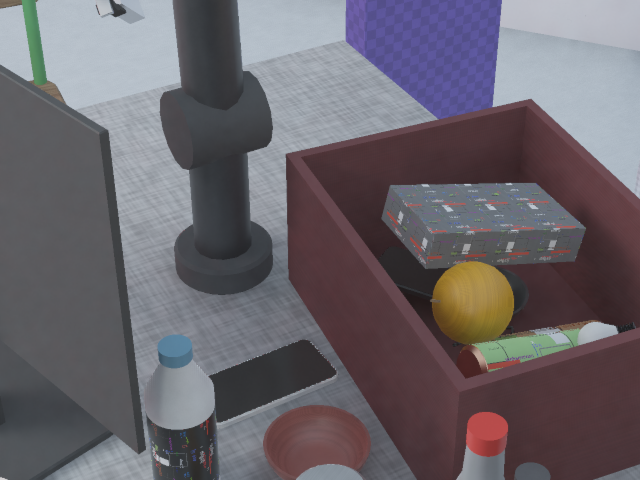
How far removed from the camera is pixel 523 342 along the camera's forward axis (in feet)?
3.896

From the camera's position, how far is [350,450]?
4.075 ft

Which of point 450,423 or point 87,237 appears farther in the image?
point 450,423

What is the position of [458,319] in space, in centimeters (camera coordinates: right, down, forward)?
(13.0, 7.5, 120.8)

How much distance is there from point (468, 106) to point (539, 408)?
210.2 cm

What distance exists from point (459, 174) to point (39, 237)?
0.587 m

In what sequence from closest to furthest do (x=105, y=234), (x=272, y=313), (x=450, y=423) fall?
(x=105, y=234) < (x=450, y=423) < (x=272, y=313)

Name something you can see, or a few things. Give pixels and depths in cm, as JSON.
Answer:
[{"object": "phone", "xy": [269, 381], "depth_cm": 132.1}, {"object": "bowl", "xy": [315, 440], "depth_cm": 125.7}]

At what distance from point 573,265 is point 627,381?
296 mm

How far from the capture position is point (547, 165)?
4.716 ft

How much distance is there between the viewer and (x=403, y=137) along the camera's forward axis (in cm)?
140.5

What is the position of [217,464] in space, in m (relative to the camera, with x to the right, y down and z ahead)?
(-0.095, 0.208, 1.191)

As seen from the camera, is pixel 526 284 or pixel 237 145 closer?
pixel 237 145

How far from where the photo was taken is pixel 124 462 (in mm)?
1241

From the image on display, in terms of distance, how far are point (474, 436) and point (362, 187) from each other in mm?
521

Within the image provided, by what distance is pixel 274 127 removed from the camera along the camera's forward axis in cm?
173.8

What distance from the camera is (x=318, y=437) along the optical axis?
1259 millimetres

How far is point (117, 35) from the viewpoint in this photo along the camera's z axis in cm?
394.1
